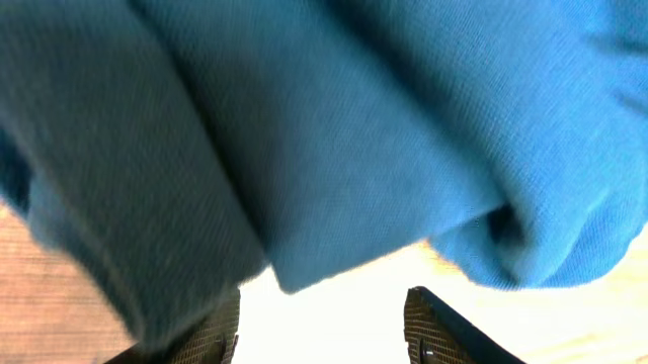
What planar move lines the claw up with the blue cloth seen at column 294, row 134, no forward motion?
left 0.9 cm and up 4.0 cm

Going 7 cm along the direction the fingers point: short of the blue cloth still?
no

